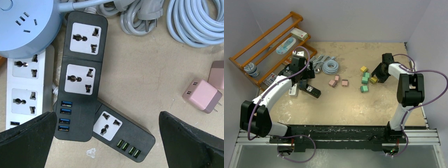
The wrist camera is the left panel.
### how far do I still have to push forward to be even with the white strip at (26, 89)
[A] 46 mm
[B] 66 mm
[B] 66 mm

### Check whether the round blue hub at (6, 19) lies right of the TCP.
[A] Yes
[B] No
[B] No

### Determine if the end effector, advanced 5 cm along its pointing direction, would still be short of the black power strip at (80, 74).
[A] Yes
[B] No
[A] Yes

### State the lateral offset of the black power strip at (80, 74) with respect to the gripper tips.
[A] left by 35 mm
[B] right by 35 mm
[A] left by 35 mm

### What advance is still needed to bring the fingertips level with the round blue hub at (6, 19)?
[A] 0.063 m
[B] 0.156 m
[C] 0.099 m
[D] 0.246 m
[C] 0.099 m

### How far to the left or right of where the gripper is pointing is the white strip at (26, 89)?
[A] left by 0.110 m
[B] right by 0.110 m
[A] left by 0.110 m

